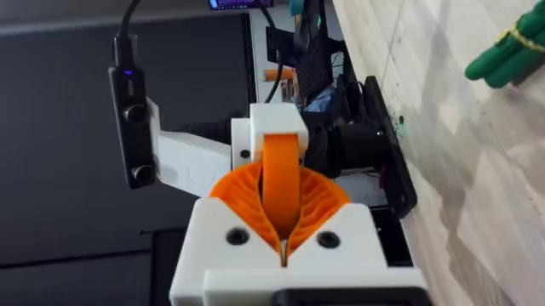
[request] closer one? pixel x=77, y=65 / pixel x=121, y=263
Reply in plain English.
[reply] Looks like pixel x=121, y=263.
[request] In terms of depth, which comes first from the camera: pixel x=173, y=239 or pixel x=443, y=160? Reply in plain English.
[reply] It's pixel x=443, y=160.
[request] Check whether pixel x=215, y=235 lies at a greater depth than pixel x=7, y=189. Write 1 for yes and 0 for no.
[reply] 0
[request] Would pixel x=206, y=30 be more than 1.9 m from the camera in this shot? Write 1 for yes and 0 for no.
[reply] 1
